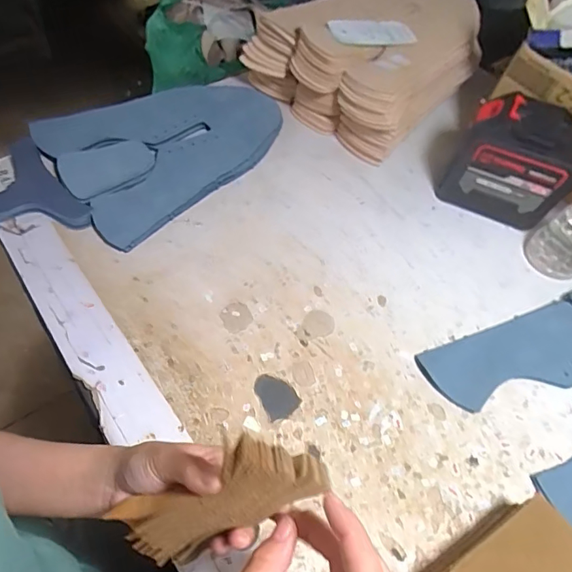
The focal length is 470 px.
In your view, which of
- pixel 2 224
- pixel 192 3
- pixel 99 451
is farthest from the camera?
pixel 192 3

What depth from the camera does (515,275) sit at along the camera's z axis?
554 mm

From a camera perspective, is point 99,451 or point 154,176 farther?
point 154,176

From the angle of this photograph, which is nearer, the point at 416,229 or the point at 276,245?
the point at 276,245

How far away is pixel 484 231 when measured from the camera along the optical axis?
59.0cm

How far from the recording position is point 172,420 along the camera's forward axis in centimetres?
38.4

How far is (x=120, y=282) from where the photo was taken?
1.497 feet

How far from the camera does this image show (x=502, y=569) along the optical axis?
0.323 metres

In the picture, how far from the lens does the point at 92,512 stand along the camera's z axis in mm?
298

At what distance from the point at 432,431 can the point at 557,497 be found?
0.329ft

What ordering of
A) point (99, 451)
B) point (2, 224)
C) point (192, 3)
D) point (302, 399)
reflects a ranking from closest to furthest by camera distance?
point (99, 451) → point (302, 399) → point (2, 224) → point (192, 3)

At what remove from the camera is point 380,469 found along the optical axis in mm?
397

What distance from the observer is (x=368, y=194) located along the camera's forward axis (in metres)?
0.598

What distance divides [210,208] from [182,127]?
0.131 m

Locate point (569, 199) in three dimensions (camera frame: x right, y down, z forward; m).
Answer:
(0.280, -0.085, 0.559)

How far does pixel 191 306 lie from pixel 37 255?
0.178 metres

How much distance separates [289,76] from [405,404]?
437 mm

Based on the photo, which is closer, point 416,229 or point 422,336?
point 422,336

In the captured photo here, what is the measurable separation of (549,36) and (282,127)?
0.284m

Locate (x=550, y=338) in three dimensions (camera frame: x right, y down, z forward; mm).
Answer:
(244, 55, 504)

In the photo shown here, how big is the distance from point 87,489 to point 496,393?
1.194 feet

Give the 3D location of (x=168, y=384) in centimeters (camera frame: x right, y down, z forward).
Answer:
(-10.8, 8.9, 40.2)

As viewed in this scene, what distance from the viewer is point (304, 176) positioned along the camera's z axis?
0.597 meters
